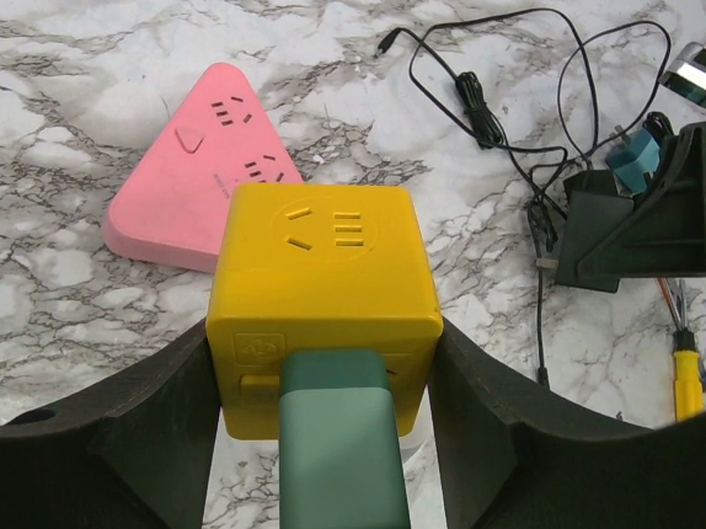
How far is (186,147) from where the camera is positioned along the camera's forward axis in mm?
268

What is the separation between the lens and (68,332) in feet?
0.869

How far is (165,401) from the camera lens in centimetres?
9.5

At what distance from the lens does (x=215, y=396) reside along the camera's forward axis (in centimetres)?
13.0

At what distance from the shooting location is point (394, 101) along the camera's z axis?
0.379 metres

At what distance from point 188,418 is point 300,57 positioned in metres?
0.312

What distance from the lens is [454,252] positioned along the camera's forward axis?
0.369 meters

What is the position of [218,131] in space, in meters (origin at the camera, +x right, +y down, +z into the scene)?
(-0.080, -0.079, 0.283)

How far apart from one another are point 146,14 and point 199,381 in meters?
0.301

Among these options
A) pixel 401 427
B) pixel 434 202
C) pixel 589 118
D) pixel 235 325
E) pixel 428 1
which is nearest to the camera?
pixel 235 325

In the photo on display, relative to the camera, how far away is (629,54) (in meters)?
0.504

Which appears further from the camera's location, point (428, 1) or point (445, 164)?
point (428, 1)

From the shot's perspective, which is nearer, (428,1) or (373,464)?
(373,464)

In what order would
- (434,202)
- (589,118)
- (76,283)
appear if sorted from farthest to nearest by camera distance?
(589,118), (434,202), (76,283)

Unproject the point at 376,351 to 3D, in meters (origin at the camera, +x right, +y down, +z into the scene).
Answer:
(0.006, 0.022, 0.122)

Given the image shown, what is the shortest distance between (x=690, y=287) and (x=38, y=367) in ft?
1.760

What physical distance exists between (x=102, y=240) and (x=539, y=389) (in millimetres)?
266

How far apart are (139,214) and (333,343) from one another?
17.0 cm

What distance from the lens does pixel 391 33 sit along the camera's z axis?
0.388 m

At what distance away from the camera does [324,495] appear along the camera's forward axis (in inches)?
3.73

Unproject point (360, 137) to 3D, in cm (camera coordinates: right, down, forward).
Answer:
(0.6, -9.5, 36.1)

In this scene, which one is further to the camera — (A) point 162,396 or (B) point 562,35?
(B) point 562,35

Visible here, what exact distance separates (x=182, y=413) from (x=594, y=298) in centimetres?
39.4
